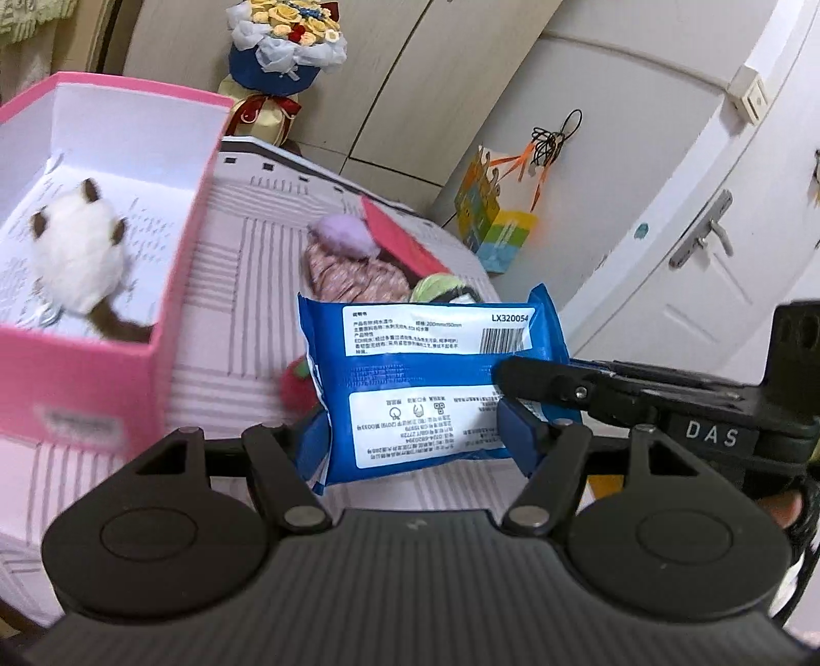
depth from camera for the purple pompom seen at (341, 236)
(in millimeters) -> 318
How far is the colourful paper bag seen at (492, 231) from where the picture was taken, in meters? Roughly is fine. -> 0.81
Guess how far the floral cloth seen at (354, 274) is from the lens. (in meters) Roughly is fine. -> 0.32
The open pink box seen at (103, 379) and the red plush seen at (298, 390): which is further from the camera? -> red plush
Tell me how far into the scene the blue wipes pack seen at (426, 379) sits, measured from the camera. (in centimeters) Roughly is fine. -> 15
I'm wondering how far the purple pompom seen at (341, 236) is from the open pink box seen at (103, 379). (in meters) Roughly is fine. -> 0.24
